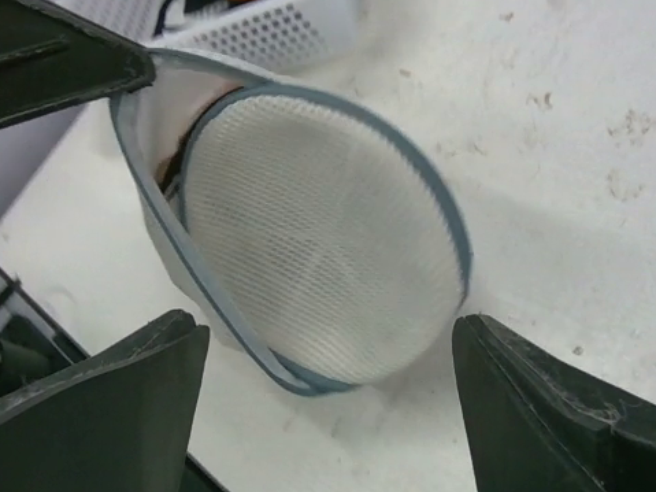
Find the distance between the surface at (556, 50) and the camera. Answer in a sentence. It's roughly 44.1 cm from the lens.
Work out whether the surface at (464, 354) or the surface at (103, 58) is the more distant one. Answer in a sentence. The farther one is the surface at (103, 58).
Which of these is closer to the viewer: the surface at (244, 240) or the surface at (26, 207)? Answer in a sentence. Pretty sure it's the surface at (244, 240).
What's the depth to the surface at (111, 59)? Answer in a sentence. The camera is 24.9 cm from the surface at (111, 59).
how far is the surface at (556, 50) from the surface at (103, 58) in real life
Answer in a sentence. It comes to 33.5 cm.
